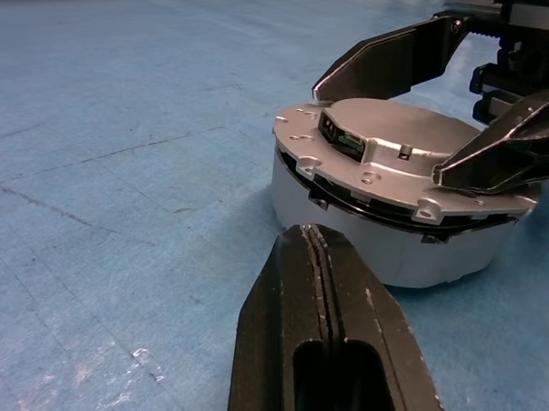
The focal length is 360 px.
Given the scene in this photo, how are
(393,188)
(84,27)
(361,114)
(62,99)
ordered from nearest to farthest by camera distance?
(393,188)
(361,114)
(62,99)
(84,27)

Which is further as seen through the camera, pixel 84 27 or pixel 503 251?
pixel 84 27

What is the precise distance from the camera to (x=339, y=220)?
0.377ft

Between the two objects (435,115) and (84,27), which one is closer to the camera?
(435,115)

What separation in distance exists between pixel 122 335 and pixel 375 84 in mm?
137

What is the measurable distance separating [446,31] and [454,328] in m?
0.121

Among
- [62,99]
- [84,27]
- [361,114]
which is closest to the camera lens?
[361,114]

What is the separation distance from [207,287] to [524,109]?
11.5cm

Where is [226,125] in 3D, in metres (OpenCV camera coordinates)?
(-0.028, -0.048, 0.213)

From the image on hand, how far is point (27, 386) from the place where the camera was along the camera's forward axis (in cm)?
9.1

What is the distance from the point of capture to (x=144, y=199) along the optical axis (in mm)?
152

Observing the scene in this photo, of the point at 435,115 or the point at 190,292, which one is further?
the point at 435,115

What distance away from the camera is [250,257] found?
133mm

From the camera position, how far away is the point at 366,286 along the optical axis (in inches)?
2.73

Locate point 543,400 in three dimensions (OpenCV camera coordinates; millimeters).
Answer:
(77, 56, 101)

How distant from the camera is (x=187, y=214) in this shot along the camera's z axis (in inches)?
5.81

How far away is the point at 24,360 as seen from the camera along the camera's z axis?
0.313ft

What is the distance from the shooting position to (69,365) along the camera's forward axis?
9.6 centimetres

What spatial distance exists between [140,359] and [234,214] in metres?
0.068

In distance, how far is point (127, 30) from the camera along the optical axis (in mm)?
337

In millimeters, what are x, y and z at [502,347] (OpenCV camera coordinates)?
(73, 46, 113)

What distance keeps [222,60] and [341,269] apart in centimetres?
27.2

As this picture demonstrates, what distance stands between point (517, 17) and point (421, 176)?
0.081m
